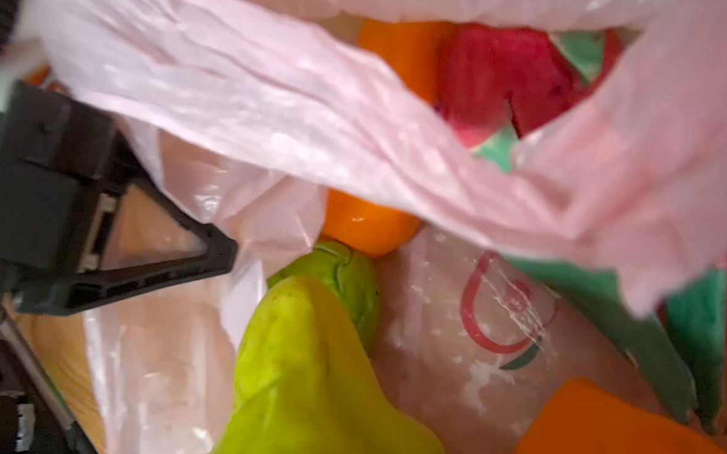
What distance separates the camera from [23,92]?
0.104 m

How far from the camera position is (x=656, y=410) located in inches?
7.50

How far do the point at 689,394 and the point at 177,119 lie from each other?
201 millimetres

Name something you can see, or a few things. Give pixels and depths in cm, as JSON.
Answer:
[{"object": "yellow-green fruit", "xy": [309, 393], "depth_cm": 8.5}]

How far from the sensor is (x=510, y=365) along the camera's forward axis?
0.215 metres

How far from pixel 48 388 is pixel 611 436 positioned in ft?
1.322

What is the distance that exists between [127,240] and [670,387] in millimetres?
219

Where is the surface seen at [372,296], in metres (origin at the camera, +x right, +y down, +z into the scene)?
(0.003, 0.034, 0.216)

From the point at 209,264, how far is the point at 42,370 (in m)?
0.288

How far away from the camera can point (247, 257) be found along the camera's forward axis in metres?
0.185

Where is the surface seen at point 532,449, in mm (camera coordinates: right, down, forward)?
(58, 74, 150)

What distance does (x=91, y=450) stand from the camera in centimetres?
29.2

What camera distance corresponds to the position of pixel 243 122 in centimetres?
9.7

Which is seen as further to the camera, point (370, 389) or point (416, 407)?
point (416, 407)

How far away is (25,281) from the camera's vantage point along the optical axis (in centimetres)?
12.4

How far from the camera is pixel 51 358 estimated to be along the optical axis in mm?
338

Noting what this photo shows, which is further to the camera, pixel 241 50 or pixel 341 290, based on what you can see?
pixel 341 290
